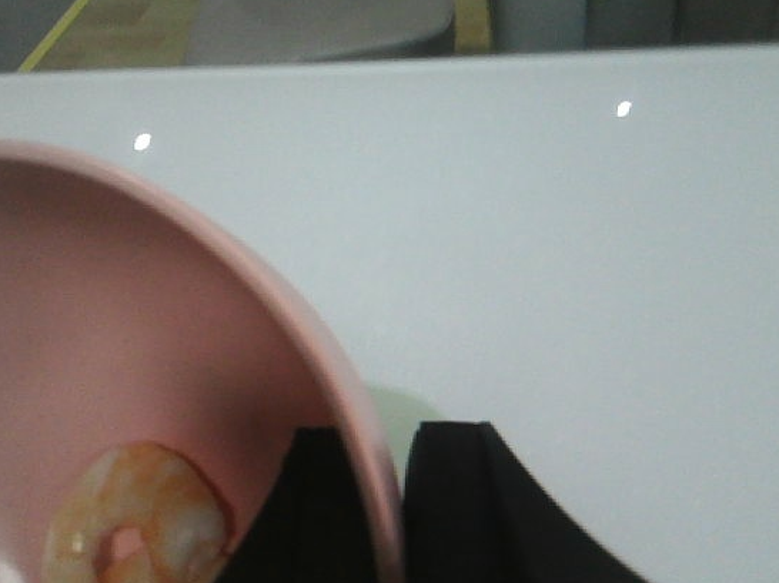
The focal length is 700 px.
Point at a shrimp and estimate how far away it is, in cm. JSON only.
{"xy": [140, 488], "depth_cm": 15.9}
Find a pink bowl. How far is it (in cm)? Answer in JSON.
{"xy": [99, 318], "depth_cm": 15.0}
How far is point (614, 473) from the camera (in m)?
0.33
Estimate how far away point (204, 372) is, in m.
0.15
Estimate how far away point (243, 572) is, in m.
0.08
